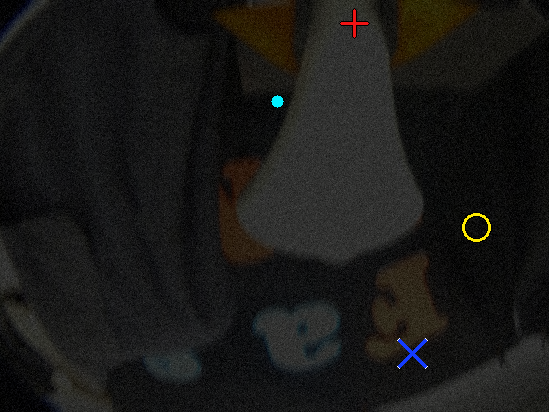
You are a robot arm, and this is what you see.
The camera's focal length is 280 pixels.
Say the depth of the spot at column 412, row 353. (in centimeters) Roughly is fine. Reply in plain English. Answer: The spot at column 412, row 353 appears at a camera distance of 68cm.
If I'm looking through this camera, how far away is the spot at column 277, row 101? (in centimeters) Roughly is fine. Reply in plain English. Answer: Relative to the camera, the spot at column 277, row 101 sits at a depth of 82cm.
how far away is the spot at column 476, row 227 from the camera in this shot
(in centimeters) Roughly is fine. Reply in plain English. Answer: Along the camera's viewing axis, the spot at column 476, row 227 is 74cm out.
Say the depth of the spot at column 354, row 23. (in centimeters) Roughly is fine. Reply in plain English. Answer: The spot at column 354, row 23 is at a depth of 8cm.
